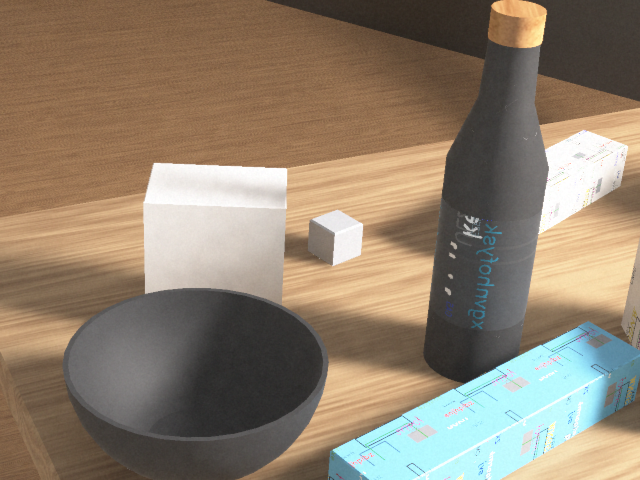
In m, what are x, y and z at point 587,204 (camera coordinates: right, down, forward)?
(0.215, -0.029, 0.958)

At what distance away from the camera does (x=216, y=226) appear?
729 millimetres

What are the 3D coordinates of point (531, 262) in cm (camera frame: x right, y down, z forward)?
(12.6, 1.3, 71.3)

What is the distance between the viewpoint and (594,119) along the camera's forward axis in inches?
43.96

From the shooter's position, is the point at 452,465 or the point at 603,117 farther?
the point at 603,117

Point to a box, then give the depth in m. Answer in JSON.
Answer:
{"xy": [215, 228], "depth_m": 0.730}

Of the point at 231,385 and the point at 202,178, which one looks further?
the point at 202,178

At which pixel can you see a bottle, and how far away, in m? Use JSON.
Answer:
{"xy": [490, 207], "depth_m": 0.678}

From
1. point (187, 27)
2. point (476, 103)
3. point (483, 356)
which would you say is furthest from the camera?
point (187, 27)

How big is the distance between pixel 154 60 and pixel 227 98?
1.170ft

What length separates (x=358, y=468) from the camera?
0.607m

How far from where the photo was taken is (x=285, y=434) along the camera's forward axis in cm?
60.8

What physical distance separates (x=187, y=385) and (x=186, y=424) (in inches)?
1.18

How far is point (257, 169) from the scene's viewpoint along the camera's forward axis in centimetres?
76.8

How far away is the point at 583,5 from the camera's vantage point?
3511 mm

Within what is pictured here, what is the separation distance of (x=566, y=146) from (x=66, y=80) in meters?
2.657

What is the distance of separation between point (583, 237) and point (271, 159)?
216.7cm

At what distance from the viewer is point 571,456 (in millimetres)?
683

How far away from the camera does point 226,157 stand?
3041 mm
